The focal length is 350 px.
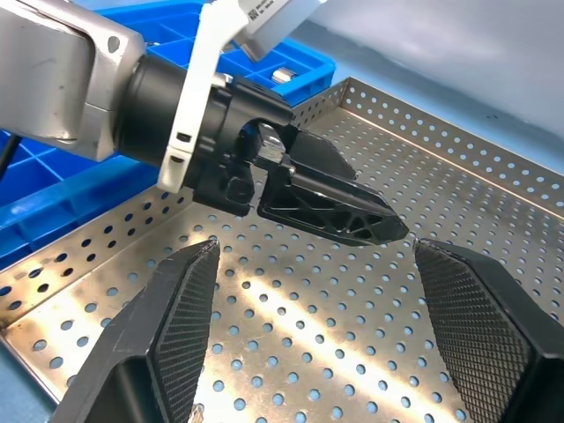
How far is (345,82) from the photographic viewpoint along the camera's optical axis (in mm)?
437

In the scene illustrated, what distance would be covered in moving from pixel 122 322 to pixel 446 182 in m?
0.393

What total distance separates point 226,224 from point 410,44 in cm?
44.9

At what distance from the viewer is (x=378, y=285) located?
0.892ft

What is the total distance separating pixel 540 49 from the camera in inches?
17.76

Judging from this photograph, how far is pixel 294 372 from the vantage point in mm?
215

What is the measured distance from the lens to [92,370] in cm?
5.7

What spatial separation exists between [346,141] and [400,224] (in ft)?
0.891

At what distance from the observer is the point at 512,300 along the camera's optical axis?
0.068m

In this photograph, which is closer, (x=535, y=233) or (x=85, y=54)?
(x=85, y=54)

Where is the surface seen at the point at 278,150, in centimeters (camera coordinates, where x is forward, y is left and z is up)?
(13.2, 0.0, 2.4)

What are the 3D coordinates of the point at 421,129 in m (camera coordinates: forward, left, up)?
(0.418, -0.172, 0.100)

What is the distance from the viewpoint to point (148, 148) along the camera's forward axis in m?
0.146

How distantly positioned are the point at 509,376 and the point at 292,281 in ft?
0.663

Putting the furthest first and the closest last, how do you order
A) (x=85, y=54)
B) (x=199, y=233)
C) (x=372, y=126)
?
(x=372, y=126), (x=199, y=233), (x=85, y=54)

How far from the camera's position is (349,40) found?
23.67 inches

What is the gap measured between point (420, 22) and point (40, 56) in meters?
0.551

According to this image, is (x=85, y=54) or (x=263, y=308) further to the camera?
(x=263, y=308)

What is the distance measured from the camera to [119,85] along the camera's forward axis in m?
0.130

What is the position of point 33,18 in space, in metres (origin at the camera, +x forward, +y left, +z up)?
(0.110, 0.078, 0.062)

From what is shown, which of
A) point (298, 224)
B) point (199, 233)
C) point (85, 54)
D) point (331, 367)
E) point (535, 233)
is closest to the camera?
point (85, 54)

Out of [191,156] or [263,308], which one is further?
[263,308]

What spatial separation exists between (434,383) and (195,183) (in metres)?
0.198
